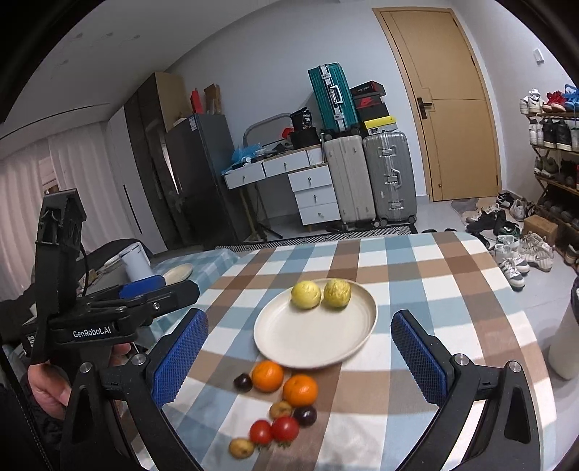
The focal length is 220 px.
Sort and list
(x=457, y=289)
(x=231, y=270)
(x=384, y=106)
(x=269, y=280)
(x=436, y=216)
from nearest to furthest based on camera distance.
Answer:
(x=457, y=289)
(x=269, y=280)
(x=231, y=270)
(x=384, y=106)
(x=436, y=216)

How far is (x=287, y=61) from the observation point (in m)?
1.671

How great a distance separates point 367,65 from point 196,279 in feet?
7.551

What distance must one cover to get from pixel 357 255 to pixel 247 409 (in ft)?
1.355

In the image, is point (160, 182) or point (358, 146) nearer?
point (358, 146)

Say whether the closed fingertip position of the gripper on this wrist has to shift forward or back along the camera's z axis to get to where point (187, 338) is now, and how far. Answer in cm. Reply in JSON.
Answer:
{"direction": "back", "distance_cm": 4.2}

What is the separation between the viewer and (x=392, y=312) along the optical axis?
325 mm

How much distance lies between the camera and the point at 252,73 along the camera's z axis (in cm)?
180.9

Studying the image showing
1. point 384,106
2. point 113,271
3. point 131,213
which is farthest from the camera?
point 131,213

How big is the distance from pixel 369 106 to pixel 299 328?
180.4cm

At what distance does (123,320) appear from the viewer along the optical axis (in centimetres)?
9.5

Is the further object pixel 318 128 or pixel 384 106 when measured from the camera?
pixel 318 128

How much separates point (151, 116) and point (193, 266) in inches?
87.87

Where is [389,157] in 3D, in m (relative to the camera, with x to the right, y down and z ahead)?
(0.675, -0.699, 1.472)

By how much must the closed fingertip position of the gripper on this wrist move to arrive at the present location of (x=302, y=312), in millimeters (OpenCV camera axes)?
(4, 72, 255)

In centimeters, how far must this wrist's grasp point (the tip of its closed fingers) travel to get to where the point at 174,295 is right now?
9.4

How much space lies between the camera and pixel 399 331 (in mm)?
100

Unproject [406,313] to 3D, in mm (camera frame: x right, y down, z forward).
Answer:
(55, 32, 101)

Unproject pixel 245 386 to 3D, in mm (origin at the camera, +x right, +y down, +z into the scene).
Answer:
(-72, 182, 252)

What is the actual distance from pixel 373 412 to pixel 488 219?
5.472ft

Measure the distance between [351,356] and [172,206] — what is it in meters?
2.743

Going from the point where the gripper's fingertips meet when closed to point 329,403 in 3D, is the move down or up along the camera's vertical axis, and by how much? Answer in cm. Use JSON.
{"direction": "down", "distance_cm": 14.5}

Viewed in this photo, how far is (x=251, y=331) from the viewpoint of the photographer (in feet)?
1.236

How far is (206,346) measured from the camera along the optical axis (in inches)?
14.25

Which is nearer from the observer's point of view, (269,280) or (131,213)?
(269,280)

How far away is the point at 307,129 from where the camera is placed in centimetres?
162.3

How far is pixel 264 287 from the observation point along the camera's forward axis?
0.506 m
